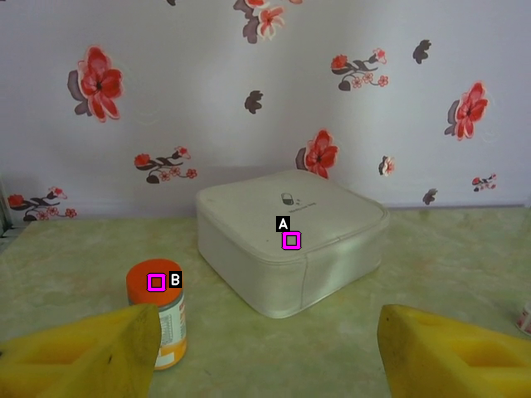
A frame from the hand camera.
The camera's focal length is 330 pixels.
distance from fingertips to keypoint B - 23.7 cm
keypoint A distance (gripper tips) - 31.9 cm
